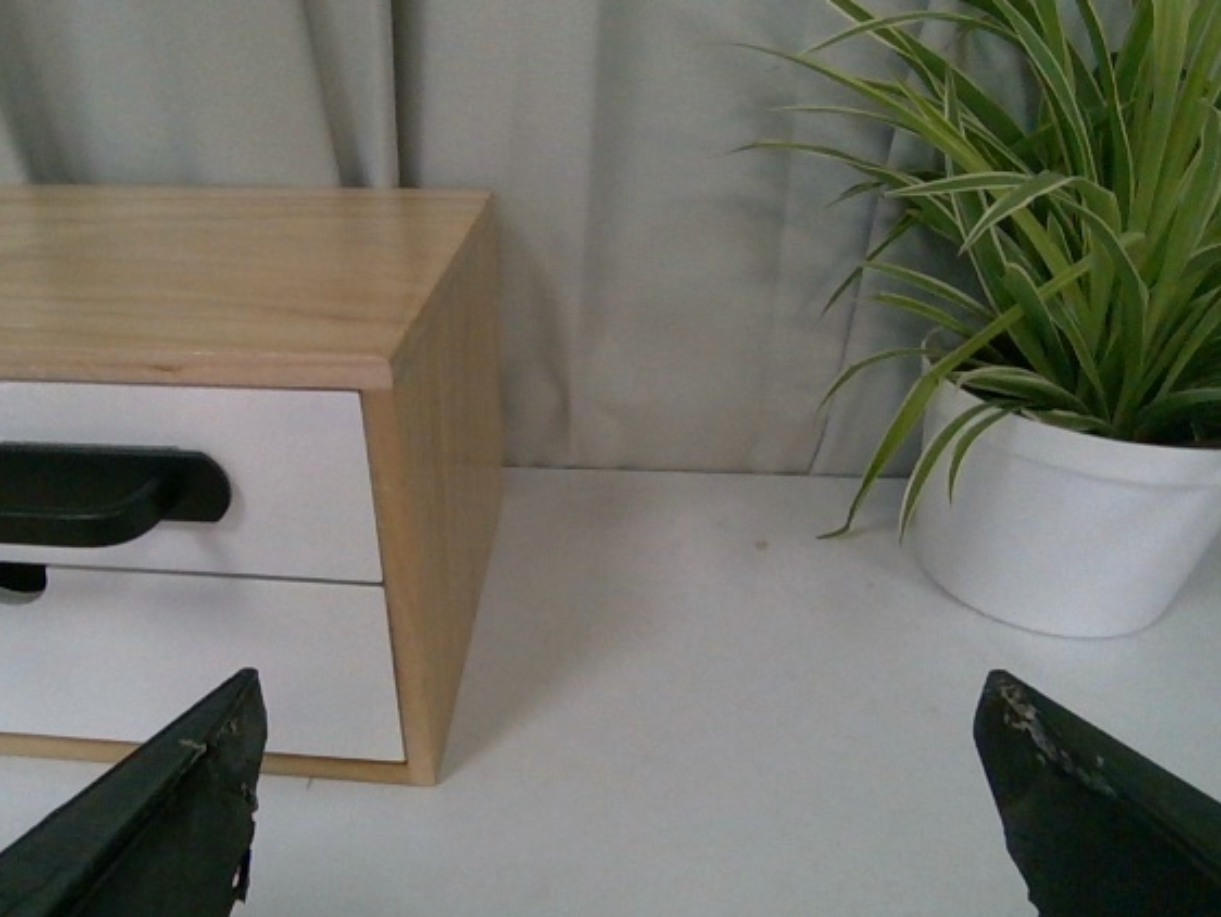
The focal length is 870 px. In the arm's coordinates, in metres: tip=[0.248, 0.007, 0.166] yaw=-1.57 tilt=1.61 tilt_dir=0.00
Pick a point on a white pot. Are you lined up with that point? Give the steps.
White pot: pixel (1070, 531)
Spot straight below the gripper: below the picture
Offset right in the picture ≈ 0.263 m
Offset up in the picture ≈ 0.301 m
Picture right, in the arm's axes = (cos(yaw), sin(yaw)) = (cos(-1.57), sin(-1.57)) = (0.001, -1.000)
Picture up, in the arm's axes = (-sin(yaw), cos(yaw)) = (1.000, 0.001)
Move = offset right · picture right + offset up · picture up = 0.263 · (0.001, -1.000) + 0.301 · (1.000, 0.001) = (0.301, -0.263) m
Target = tip + move = (0.248, 0.007) + (0.301, -0.263) = (0.549, -0.256) m
Distance to move = √(0.301² + (-0.263)²) = 0.400 m
Lined up (within 0.02 m)? 0.400 ≥ 0.02, so no
